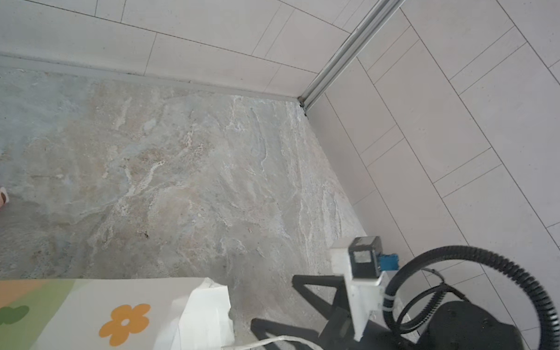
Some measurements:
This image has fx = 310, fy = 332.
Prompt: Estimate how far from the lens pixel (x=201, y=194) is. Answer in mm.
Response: 528 mm.

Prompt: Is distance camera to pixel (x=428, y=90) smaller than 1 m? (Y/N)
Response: Y.

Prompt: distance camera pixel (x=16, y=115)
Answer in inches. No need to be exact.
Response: 17 in.

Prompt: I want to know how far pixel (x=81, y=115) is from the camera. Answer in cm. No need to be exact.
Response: 48 cm.

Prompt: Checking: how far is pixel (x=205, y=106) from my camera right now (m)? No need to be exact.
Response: 0.65 m.

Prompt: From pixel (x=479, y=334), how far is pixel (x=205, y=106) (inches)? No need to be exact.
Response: 23 in.

